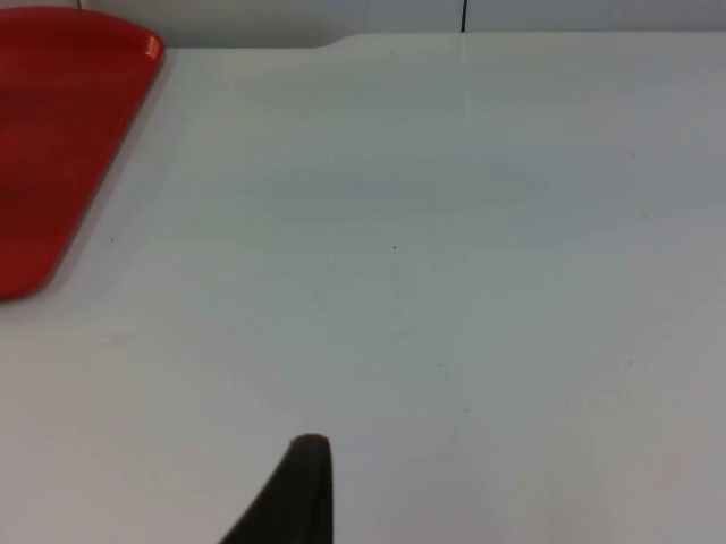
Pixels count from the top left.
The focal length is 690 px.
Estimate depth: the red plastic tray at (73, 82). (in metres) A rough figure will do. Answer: 0.68 metres
